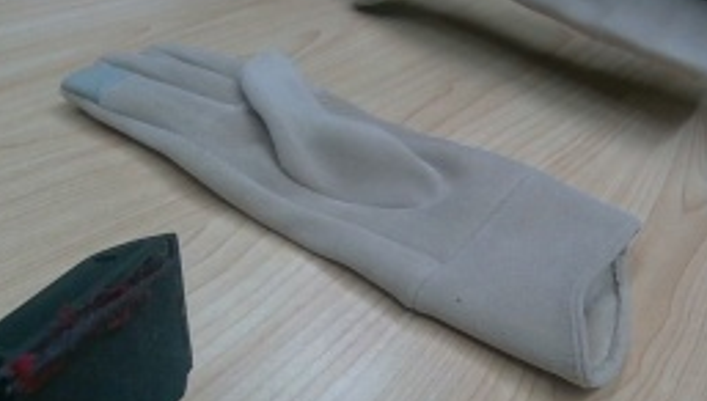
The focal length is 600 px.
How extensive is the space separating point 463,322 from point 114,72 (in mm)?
188

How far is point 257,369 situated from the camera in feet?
0.540

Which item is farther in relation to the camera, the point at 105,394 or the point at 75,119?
the point at 75,119

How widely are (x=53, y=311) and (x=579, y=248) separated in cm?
16.9

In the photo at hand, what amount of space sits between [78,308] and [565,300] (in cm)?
14.6

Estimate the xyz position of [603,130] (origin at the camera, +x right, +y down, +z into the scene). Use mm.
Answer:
(124, -35, 286)

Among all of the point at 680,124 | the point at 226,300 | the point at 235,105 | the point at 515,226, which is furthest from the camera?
the point at 680,124

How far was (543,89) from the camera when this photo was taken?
1.046 ft

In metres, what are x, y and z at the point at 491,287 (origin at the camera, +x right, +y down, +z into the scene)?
(0.044, 0.028, 0.185)

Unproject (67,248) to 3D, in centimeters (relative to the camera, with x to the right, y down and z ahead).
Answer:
(-9.1, 1.6, 20.1)

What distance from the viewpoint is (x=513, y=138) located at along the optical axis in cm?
27.4

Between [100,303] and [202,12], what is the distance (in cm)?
32.8

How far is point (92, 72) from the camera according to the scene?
0.269 meters

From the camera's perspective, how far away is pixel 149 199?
0.732 ft

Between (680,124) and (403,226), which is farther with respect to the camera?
(680,124)

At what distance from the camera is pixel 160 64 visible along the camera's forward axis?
279 millimetres

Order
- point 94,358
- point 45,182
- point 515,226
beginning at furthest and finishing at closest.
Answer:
point 45,182 > point 515,226 > point 94,358

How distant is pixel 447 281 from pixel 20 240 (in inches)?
5.43

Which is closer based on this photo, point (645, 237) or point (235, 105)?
point (645, 237)

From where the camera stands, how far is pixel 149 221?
0.214 m

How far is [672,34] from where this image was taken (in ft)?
0.927

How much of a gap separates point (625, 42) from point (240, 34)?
20.5cm

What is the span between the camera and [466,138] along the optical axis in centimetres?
27.1
